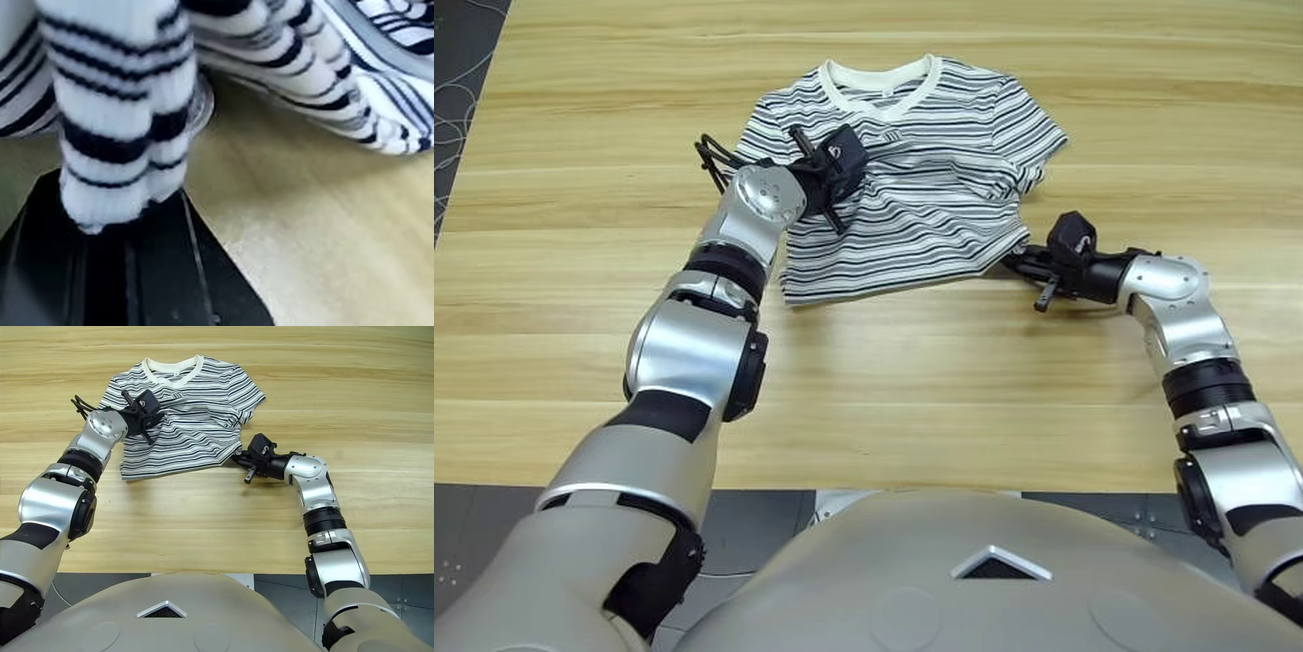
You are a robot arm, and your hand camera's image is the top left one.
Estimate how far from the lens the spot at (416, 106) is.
~11.9 centimetres.

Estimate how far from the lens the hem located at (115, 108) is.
~5.5 centimetres.

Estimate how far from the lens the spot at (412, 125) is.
~11.8 centimetres.

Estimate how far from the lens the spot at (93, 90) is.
~5.4 centimetres.

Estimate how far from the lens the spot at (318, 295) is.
~10.1 centimetres.

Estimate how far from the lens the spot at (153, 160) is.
~6.3 centimetres.

